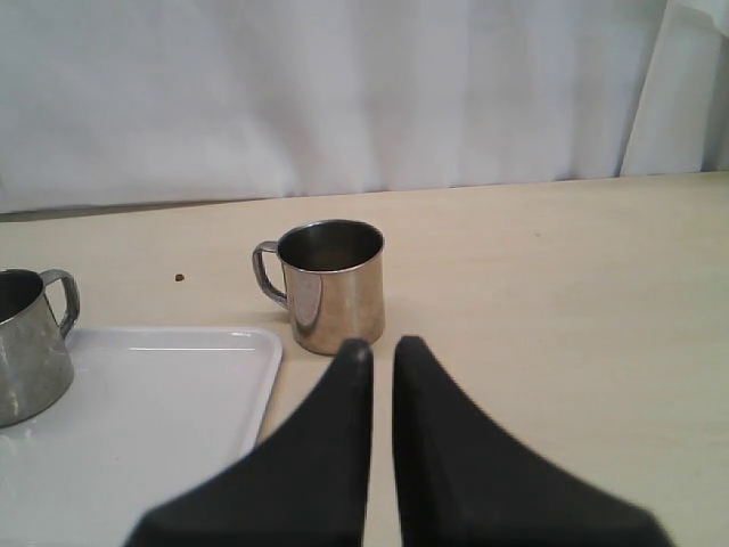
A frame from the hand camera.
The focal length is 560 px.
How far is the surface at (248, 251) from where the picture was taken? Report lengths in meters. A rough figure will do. Depth: 0.59 m.
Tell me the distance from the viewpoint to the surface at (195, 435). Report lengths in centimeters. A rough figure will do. Somewhere near 37 cm.
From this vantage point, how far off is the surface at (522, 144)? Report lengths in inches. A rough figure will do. Roughly 27 in from the viewpoint.
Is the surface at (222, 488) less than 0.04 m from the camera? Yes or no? No
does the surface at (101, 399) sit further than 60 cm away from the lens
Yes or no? No
